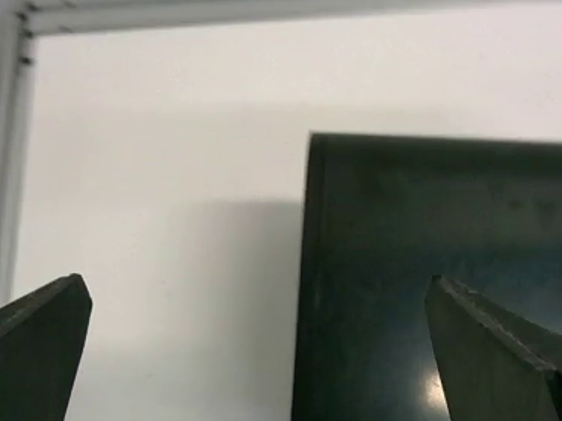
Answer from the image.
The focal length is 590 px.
Q: Please give distance of the spot at pixel (266, 171) from the raised rail @ (5, 153). [centimetres]
A: 24.0 cm
Q: Please give distance of the spot at pixel (487, 420) from the spot at pixel (111, 400). [centimetres]
A: 40.4 cm
Q: Please give distance of the spot at pixel (546, 32) from the spot at pixel (508, 157). [centimetres]
A: 27.8 cm
Q: Please give distance of the spot at pixel (8, 187) from the spot at pixel (247, 97). [centimetres]
A: 22.4 cm
